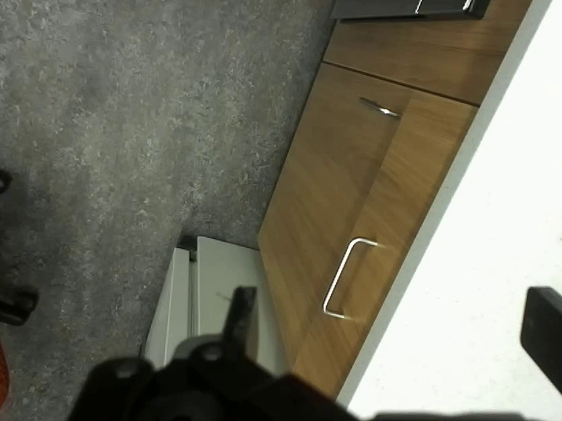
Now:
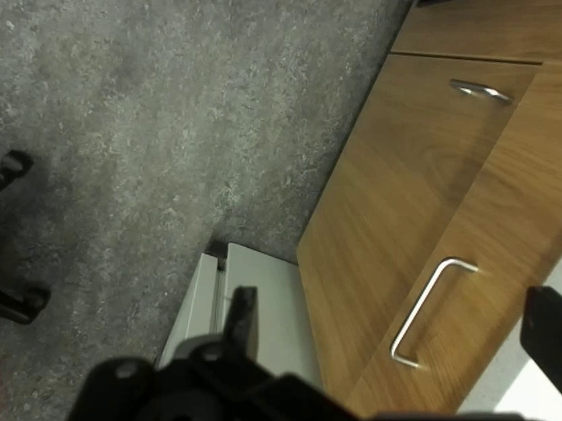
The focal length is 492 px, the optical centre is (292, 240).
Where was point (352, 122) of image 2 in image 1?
[297, 121]
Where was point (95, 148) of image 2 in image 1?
[68, 162]
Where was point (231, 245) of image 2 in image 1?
[200, 238]
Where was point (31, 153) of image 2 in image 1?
[10, 170]
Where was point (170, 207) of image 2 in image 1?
[141, 208]
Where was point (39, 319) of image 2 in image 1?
[31, 319]
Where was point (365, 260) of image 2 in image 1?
[310, 242]
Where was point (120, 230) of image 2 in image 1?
[98, 233]
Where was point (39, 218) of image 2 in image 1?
[22, 228]
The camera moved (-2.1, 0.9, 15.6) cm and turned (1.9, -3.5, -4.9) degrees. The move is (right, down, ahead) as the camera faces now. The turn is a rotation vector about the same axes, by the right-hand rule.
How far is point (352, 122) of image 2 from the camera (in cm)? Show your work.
In image 1: (297, 121)
Lens distortion: small
With the camera's turn undone = (297, 121) rotated by (-1.9, 3.5, 4.9) degrees = (336, 140)
Shift in y = 140 - 122 = 18 px
Pixels from centre = 140 - 240 = -100 px
Depth = (focal length × move down - pixels from centre × move ahead) / shift = (492 × 0.9 - (-100) × 15.6) / 18 = (442.8 - (-1560)) / 18 = 2002.8 / 18 = 111.3 cm
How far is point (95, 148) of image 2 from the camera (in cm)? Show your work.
In image 1: (68, 162)
Lens distortion: small
With the camera's turn undone = (68, 162) rotated by (-1.9, 3.5, 4.9) degrees = (111, 163)
Shift in x = 111 - 95 = 16 px
Pixels from centre = 111 - 292 = -181 px
Depth = (focal length × move right - pixels from centre × move ahead) / shift = (492 × (-2.1) - (-181) × 15.6) / 16 = (-1033.2 - (-2823.6)) / 16 = 1790.4 / 16 = 111.9 cm
